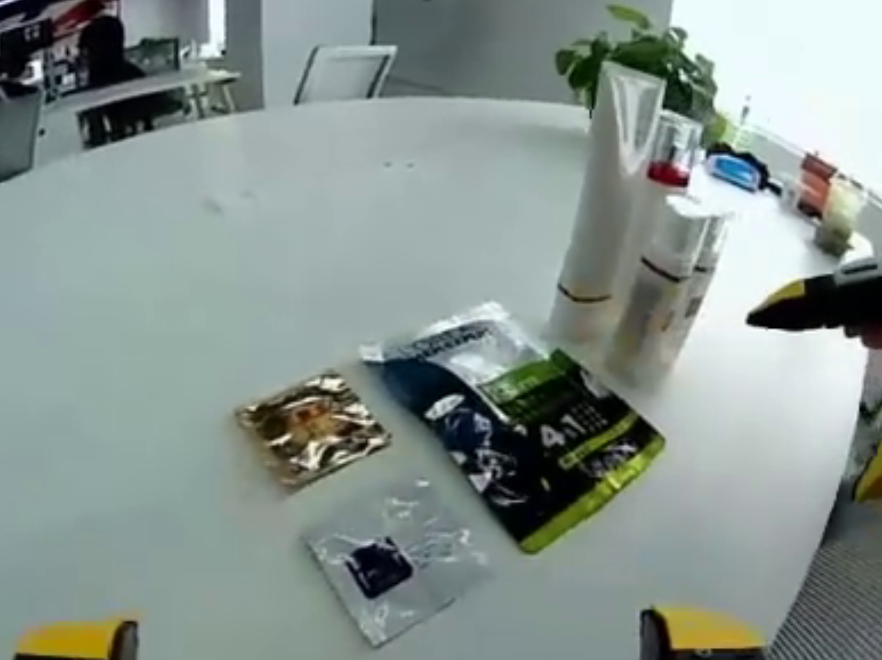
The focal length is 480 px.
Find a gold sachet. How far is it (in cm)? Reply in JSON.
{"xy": [314, 425], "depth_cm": 25.4}
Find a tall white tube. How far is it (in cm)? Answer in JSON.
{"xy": [599, 197], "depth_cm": 24.8}
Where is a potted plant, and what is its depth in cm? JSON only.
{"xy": [640, 60], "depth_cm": 66.6}
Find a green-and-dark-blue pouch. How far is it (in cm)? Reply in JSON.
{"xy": [522, 421], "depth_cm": 25.4}
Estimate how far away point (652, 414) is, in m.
0.27
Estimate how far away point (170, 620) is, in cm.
17.3
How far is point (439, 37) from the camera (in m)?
2.53
